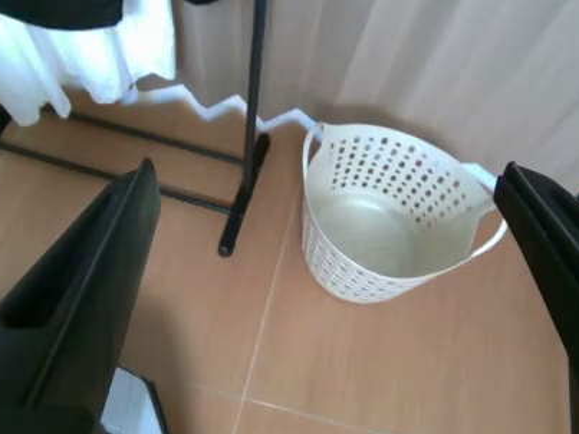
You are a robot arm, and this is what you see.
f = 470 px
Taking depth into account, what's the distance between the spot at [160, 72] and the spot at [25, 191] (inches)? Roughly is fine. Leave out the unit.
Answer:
20
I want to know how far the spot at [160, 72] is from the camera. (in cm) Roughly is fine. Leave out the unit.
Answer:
113
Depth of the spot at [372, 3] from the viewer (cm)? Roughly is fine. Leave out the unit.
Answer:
102
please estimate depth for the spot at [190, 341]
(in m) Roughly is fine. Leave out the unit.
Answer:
1.13
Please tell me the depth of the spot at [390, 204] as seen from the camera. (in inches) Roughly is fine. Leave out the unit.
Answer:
50
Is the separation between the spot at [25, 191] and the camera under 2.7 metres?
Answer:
yes
